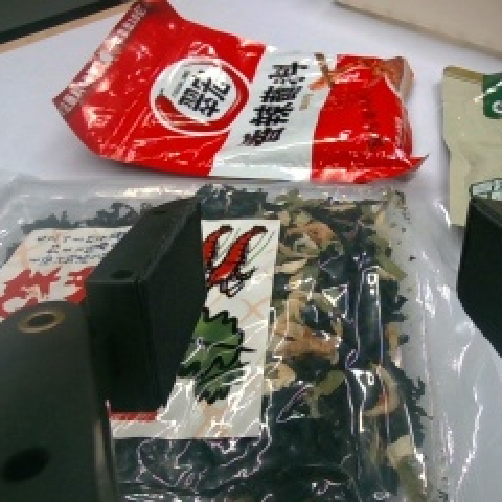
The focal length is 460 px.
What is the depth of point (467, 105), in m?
0.315
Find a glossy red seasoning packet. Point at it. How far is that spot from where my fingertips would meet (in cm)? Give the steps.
Where the fingertips would meet: at (325, 231), depth: about 10.8 cm
Glossy red seasoning packet: at (189, 101), depth: about 30.2 cm
Forward = object depth - fingertip depth = 30.2 - 10.8 = 19.4 cm
Right of the fingertips: about -8.2 cm
Down from the fingertips: about -9.5 cm
Total distance = sqrt(forward^2 + right^2 + down^2) = sqrt(19.4^2 + (-8.2)^2 + (-9.5)^2) = 23.1 cm
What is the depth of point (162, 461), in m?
0.136
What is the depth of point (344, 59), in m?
0.335
